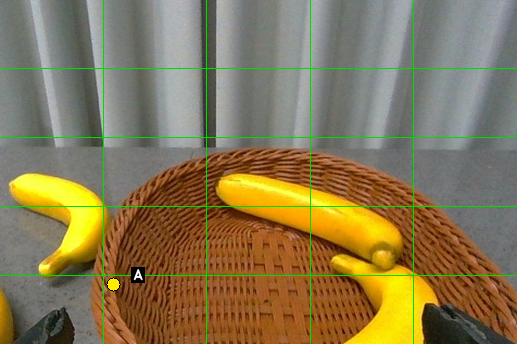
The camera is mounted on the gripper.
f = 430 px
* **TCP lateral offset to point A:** 61 millimeters to the left
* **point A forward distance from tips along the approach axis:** 133 millimeters
